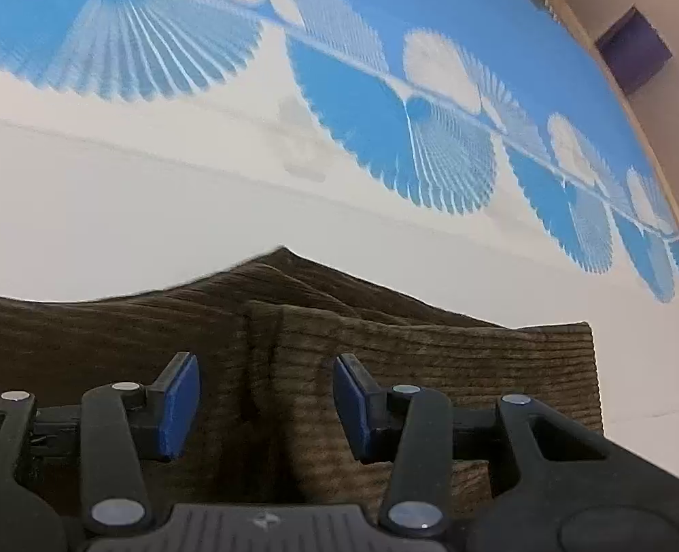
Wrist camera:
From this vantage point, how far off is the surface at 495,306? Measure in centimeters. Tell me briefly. The surface at 495,306 sits 44.8 centimeters from the camera.
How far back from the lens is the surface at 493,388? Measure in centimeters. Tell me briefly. Relative to the camera, the surface at 493,388 sits at a depth of 31.2 centimeters.
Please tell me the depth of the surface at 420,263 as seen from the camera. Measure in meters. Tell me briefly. The z-distance from the camera to the surface at 420,263 is 0.407 meters.
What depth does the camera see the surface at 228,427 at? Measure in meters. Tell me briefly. Measured from the camera, the surface at 228,427 is 0.225 meters away.
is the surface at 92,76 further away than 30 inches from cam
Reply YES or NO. NO
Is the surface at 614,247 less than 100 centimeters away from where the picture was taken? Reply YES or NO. YES
